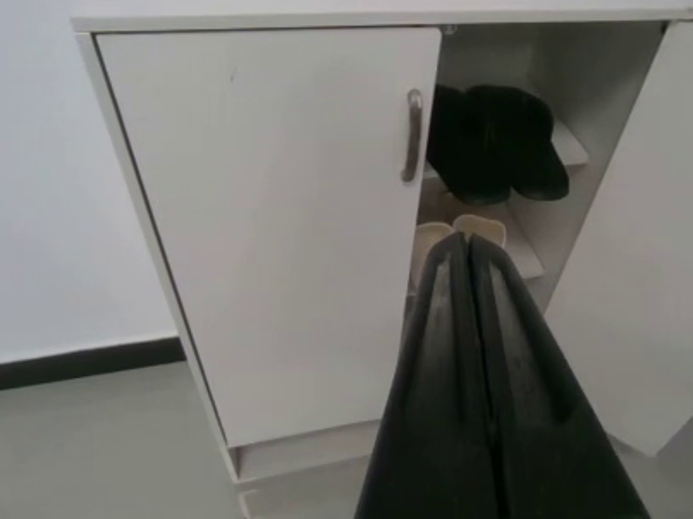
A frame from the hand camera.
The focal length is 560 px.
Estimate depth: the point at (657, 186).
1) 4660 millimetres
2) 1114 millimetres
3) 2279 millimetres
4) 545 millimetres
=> 4) 545 millimetres
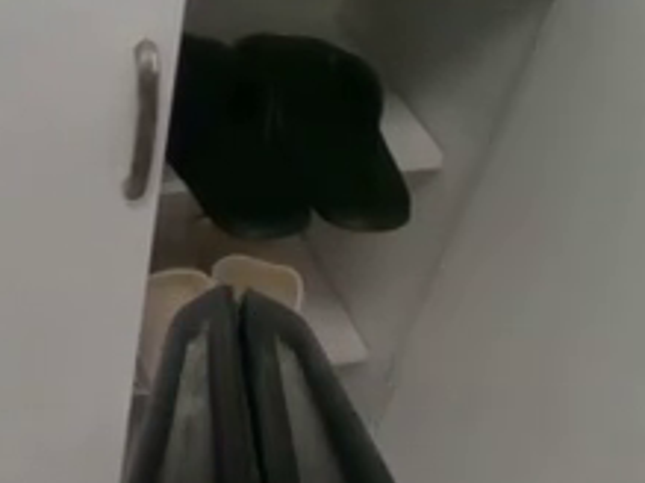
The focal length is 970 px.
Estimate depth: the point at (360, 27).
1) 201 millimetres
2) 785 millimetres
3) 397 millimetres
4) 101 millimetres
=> 2) 785 millimetres
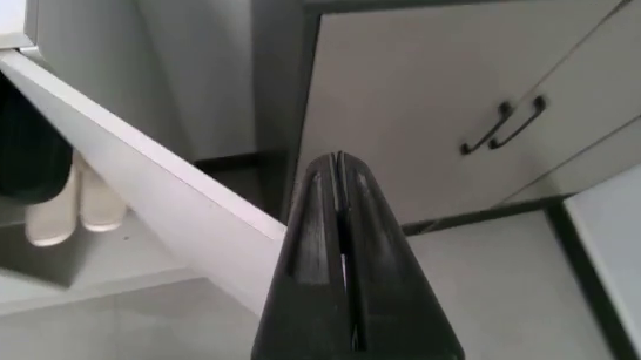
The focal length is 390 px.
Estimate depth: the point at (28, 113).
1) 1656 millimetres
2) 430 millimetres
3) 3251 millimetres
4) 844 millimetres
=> 2) 430 millimetres
